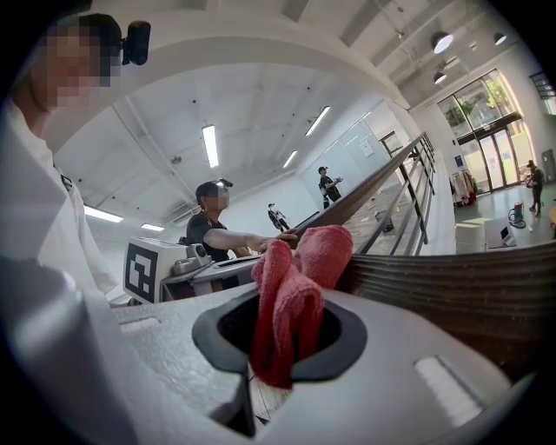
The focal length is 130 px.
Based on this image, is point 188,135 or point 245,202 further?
point 245,202

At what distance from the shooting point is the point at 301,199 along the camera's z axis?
551.7 centimetres

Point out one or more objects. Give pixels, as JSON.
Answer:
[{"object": "cloth", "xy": [295, 287]}, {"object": "rail", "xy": [452, 278]}]

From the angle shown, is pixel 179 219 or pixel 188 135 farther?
pixel 179 219

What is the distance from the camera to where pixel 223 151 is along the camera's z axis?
136.47 inches

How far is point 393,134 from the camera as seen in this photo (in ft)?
15.088

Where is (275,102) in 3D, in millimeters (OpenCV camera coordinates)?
(-187, -2980, 2763)

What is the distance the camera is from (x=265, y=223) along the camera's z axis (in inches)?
198.74

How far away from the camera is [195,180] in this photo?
3.742 meters

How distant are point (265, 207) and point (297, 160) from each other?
8.669 feet

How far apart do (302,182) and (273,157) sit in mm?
1707

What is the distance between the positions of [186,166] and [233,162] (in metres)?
1.657

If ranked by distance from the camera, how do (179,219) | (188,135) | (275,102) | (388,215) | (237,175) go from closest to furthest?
(388,215), (188,135), (275,102), (179,219), (237,175)

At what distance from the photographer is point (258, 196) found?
5.173 m

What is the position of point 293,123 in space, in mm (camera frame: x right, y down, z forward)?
(360, -3326, 4060)

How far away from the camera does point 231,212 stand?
15.965ft

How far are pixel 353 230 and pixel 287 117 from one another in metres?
3.857

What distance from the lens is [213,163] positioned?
2.487m
